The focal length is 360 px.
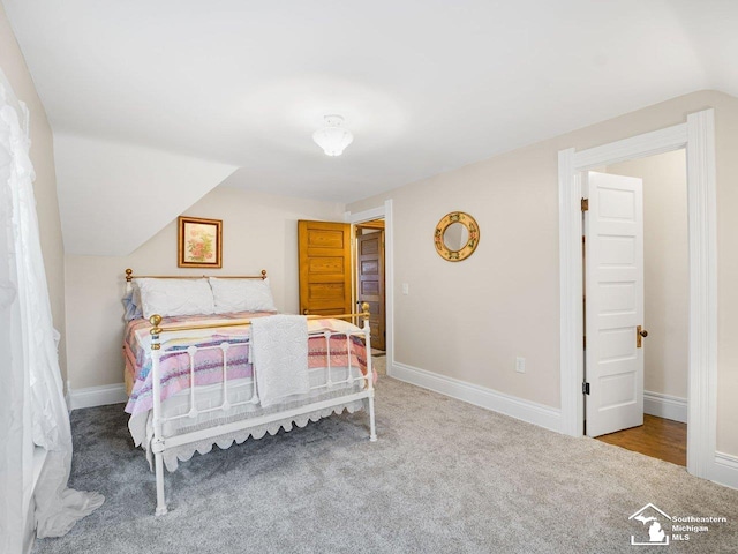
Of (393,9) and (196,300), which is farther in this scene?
(196,300)

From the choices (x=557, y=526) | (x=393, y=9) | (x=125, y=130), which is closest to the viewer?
(x=393, y=9)

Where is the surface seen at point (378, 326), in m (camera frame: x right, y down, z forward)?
(0.16, 0.81, 5.95)

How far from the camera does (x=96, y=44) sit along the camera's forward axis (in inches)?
66.3

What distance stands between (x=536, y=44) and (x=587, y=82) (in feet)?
1.81

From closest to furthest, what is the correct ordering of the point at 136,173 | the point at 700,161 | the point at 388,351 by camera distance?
1. the point at 700,161
2. the point at 136,173
3. the point at 388,351

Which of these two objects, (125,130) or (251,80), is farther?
(125,130)

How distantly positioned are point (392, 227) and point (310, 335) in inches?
88.1

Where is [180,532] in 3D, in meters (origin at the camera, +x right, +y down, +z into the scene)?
(-0.90, 1.22, 1.72)

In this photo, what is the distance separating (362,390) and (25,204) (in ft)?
7.36

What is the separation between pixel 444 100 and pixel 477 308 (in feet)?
6.27

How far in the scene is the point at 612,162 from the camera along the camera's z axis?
249cm

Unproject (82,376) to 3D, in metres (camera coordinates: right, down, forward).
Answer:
(-2.79, 0.97, 3.51)

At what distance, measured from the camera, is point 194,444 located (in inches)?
82.1

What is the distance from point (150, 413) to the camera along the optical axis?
2.03m

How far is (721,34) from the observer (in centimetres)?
158

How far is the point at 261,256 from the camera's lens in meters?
4.52

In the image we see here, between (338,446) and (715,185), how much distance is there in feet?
9.30

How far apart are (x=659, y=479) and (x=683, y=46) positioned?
232cm

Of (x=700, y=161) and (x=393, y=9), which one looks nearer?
(x=393, y=9)

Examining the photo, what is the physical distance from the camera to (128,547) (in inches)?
63.8

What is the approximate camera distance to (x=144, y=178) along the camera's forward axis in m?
3.19

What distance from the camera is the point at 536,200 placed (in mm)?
2934
